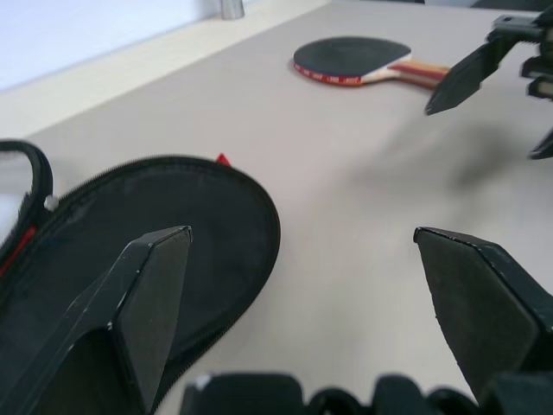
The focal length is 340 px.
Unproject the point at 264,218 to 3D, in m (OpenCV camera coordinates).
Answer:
(-0.008, 0.006, 0.241)

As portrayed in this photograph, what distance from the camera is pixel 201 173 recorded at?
0.911 ft

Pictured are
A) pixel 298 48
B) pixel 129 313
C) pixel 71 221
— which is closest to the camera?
pixel 129 313

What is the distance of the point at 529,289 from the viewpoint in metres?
0.065

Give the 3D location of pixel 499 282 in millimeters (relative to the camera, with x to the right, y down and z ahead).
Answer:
(45, 15, 68)

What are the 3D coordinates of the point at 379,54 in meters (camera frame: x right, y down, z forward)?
(0.141, -0.212, 0.460)

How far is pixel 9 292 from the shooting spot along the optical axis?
21.6cm

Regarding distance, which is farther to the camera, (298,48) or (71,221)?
(298,48)

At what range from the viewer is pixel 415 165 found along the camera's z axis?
0.292 m

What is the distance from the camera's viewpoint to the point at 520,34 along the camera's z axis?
0.230 m

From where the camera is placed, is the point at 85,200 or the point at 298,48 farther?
the point at 298,48

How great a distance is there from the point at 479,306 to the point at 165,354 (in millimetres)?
71

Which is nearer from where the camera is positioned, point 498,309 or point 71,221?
point 498,309

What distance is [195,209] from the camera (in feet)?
0.823

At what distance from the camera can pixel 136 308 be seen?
0.210 feet

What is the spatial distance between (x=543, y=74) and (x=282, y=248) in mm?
222

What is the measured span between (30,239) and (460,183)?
32.6 centimetres

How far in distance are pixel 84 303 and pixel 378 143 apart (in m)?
0.302

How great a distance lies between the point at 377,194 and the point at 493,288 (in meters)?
0.207

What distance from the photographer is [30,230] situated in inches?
9.44

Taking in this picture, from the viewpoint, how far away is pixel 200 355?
183 millimetres

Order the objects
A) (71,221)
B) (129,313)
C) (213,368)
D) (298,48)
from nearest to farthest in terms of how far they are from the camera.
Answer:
(129,313) → (213,368) → (71,221) → (298,48)
